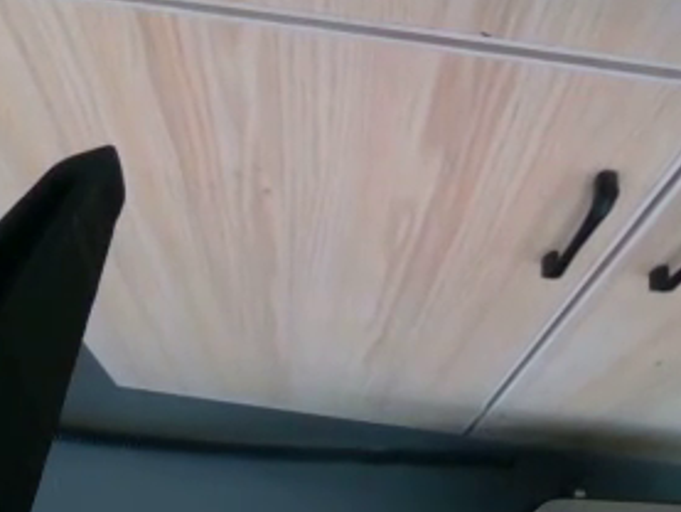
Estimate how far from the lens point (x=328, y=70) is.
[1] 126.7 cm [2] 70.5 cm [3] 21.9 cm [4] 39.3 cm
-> 4
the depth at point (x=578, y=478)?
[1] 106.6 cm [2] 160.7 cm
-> 1
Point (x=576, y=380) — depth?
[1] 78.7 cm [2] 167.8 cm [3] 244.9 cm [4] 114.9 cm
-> 1
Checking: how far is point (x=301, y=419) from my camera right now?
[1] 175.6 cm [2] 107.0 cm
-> 2
